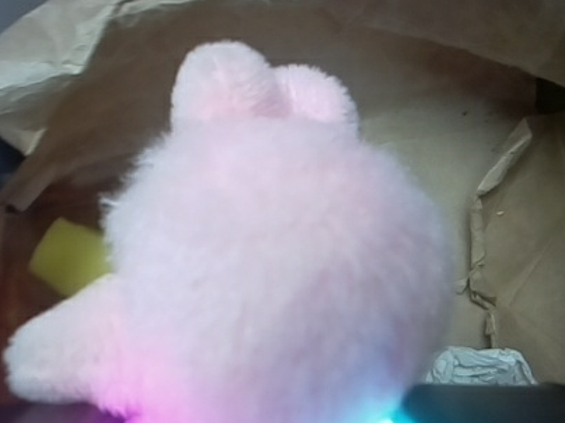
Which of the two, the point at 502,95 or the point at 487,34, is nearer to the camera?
the point at 487,34

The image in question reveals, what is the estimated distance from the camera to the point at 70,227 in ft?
0.588

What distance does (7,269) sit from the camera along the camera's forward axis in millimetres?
198

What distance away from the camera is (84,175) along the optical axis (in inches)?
8.15

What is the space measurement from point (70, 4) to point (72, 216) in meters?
0.113

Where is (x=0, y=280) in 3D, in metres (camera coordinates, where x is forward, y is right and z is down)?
(0.196, -0.129, 0.030)

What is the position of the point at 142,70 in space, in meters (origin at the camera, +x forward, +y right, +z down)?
(0.169, -0.051, -0.052)

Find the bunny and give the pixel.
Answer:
(267, 331)

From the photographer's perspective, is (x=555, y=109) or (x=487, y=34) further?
(x=555, y=109)

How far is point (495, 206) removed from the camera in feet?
0.631

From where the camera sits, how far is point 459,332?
189 millimetres

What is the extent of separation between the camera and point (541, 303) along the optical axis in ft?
0.629

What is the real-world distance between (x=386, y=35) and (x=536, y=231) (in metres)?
0.098

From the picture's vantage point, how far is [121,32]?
4.76 inches

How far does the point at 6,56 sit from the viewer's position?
0.114 meters

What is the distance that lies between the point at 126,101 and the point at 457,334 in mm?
162

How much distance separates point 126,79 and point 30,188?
67 millimetres
